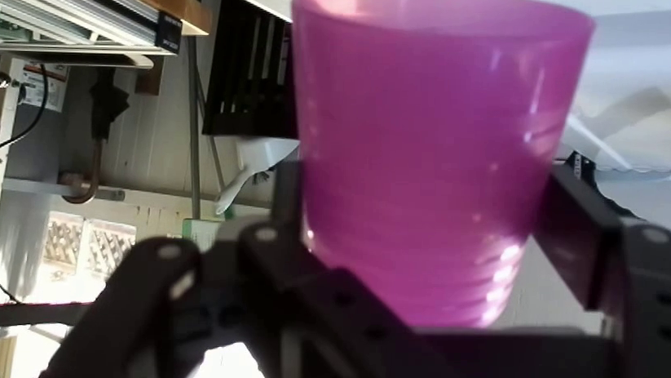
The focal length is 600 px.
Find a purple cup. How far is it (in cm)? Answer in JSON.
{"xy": [443, 91], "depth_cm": 12.6}
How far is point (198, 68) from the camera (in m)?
1.77
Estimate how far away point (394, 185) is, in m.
0.14
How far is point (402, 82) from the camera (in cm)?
12.7
